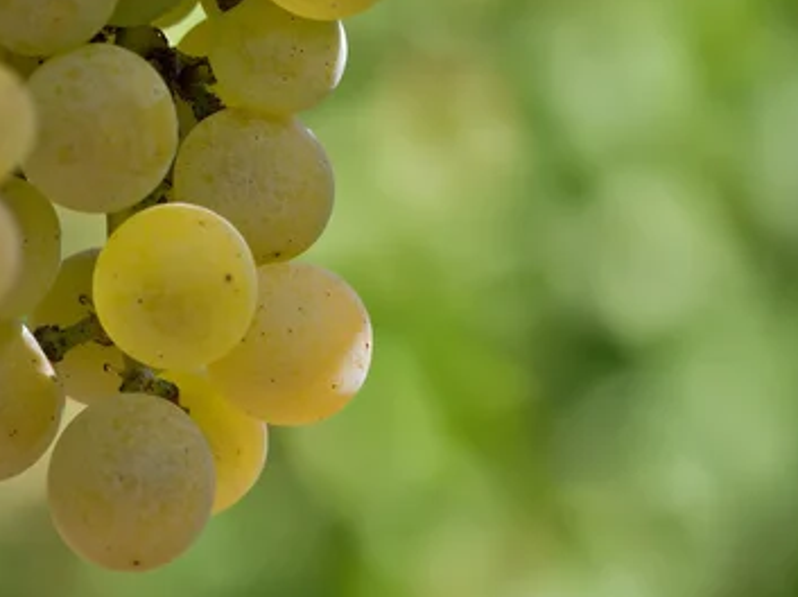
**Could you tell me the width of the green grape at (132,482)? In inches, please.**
around 0.5 inches

